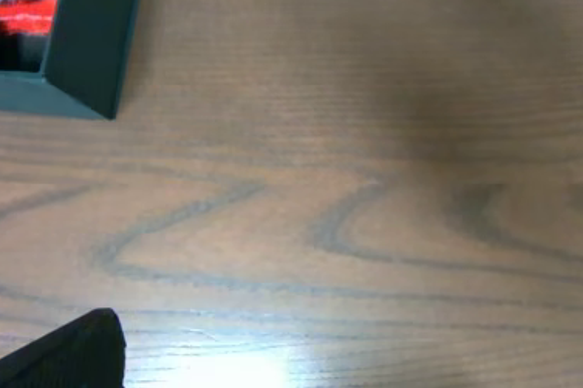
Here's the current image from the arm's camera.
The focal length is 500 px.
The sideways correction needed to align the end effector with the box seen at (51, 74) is 6.4 in to the left.
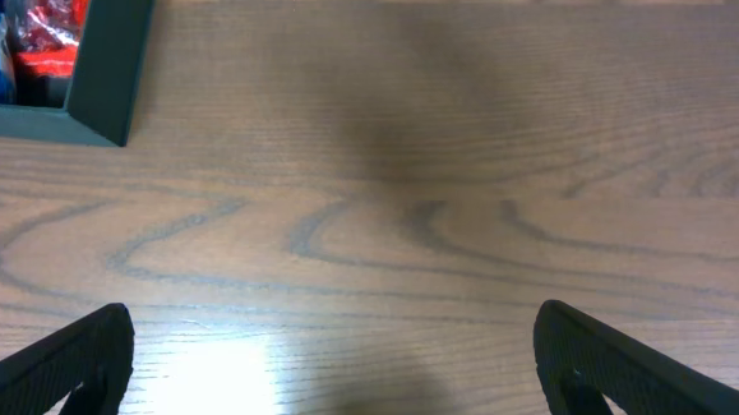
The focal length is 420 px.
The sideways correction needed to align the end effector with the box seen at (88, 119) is 6.4 in to the left.
